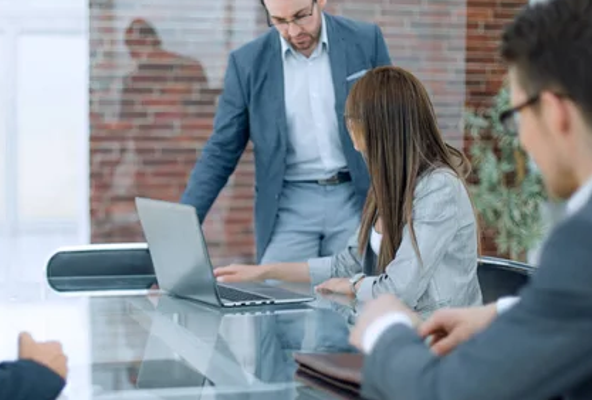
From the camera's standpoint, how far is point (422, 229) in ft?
8.30

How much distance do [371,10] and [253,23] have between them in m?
0.71

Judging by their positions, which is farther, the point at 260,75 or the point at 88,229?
the point at 88,229

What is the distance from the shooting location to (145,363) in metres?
1.87

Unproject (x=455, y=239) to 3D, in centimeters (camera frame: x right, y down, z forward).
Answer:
(37, 9, 256)

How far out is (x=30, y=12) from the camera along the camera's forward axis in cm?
613

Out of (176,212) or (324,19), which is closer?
(176,212)

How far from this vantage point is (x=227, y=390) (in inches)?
64.5

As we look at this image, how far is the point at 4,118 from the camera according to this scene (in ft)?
20.1

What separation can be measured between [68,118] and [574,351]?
5.35m

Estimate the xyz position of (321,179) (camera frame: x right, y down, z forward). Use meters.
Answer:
(0.08, -0.06, 3.47)

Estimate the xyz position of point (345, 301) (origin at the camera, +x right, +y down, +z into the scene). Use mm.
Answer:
(114, 233, 2546)

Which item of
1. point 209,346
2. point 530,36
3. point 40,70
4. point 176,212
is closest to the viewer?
point 530,36

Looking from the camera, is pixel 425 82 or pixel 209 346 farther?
pixel 425 82

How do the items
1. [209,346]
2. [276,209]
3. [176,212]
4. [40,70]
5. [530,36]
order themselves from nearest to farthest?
1. [530,36]
2. [209,346]
3. [176,212]
4. [276,209]
5. [40,70]

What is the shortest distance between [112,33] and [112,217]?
1.04m

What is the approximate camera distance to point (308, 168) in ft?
11.5

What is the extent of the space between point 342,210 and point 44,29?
10.8 feet

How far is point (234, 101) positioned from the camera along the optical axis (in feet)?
11.9

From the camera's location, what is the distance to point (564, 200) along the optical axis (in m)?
1.34

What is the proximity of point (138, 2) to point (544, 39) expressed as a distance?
5180 millimetres

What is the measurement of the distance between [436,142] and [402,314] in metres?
1.35

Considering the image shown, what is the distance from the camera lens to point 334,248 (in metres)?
3.44
